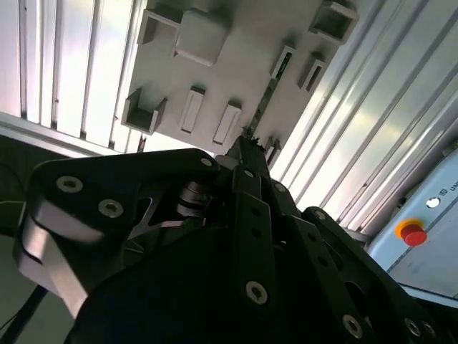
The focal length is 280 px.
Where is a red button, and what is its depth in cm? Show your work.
Pixel: (413, 236)
Edge pixels: (404, 241), (422, 229)
Size in pixels = sqrt((422 - 404)**2 + (241 - 229)**2) = 22 px
Physical size ~ 2.8 cm
Distance from the camera = focal length * physical size / size in pixels = 280 * 2.8 / 22 = 35.6 cm
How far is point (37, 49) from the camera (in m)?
0.330
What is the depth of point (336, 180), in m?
0.407
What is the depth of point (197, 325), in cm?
5.9
